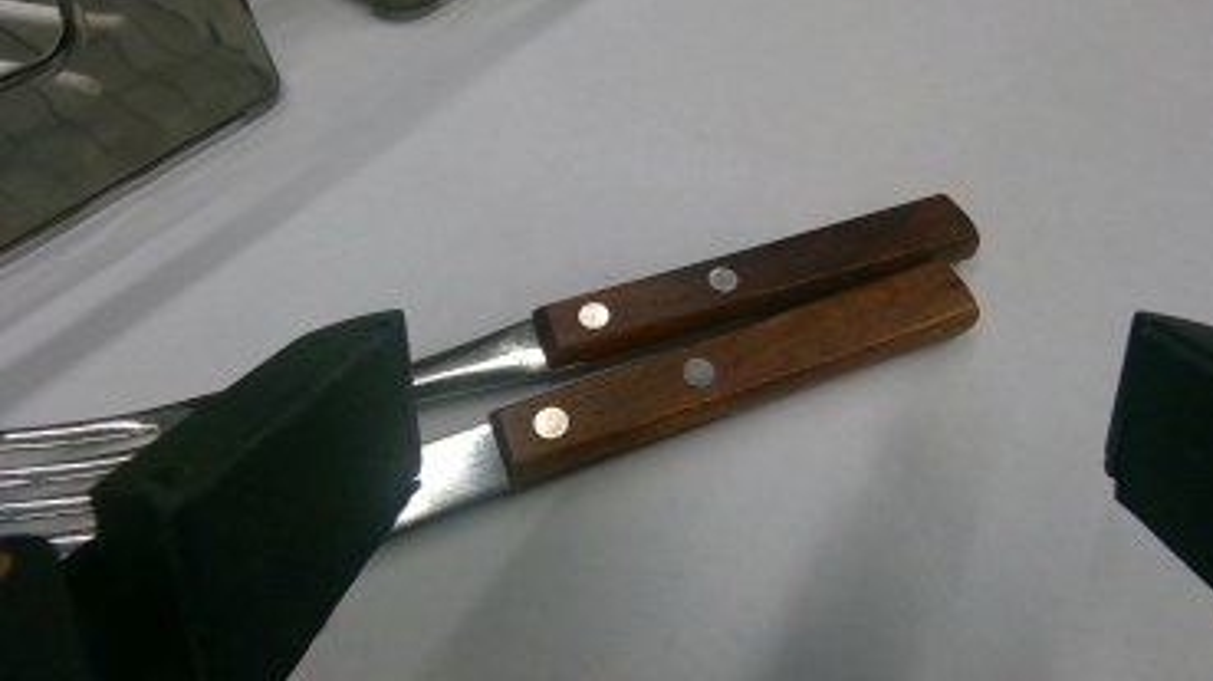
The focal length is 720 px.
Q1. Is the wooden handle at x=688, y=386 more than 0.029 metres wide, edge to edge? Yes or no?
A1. no

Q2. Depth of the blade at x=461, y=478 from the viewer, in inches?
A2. 4.8 inches from the camera.

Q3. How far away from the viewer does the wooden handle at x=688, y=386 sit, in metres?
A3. 0.130 metres, roughly.

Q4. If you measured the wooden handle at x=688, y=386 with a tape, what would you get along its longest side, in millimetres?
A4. My estimate is 98 millimetres.

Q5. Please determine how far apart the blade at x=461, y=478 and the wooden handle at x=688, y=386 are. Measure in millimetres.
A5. approx 42 millimetres

